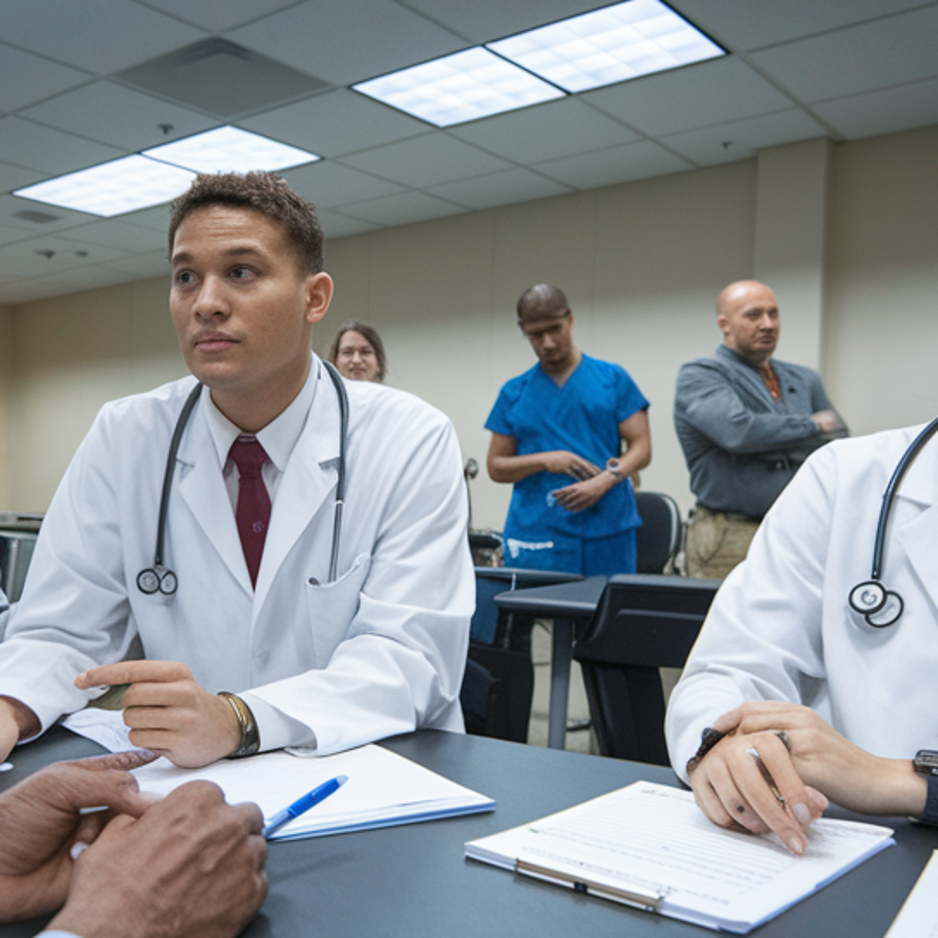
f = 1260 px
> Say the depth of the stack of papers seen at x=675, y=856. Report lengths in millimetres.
913mm
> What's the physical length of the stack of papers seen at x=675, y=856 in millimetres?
301mm
